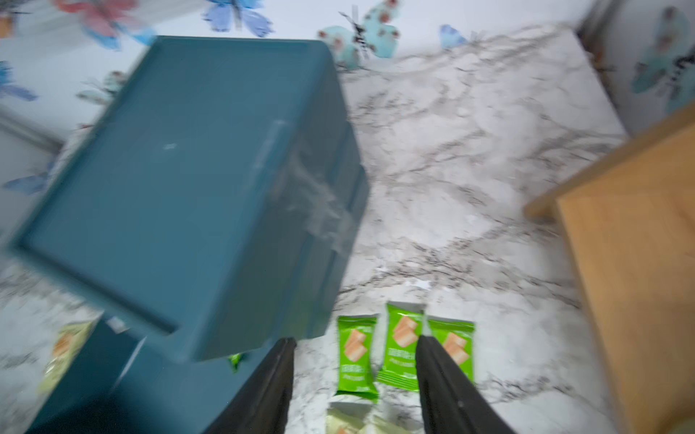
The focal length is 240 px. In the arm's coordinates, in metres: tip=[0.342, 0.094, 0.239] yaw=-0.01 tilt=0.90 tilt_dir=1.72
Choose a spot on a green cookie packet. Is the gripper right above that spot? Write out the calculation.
Green cookie packet: pixel (356, 327)
Spot straight below the gripper: (386, 340)
Error right in the picture ~ -0.037 m
Error up in the picture ~ 0.013 m
Picture right, in the arm's axes = (cos(yaw), sin(yaw)) = (cos(-0.01), sin(-0.01)) = (1.000, -0.010)
Picture up, in the arm's axes = (-sin(yaw), cos(yaw)) = (0.010, 1.000)
Move = error right * picture right + error up * picture up = -0.037 * (1.000, -0.010) + 0.013 * (0.010, 1.000) = (-0.037, 0.013) m
Goal = tip + move = (0.342, 0.094) + (-0.037, 0.013) = (0.305, 0.107) m
Distance to move = sqrt((-0.037)**2 + 0.013**2) = 0.039 m
Lined up (within 0.02 m)? 0.039 >= 0.02, so no
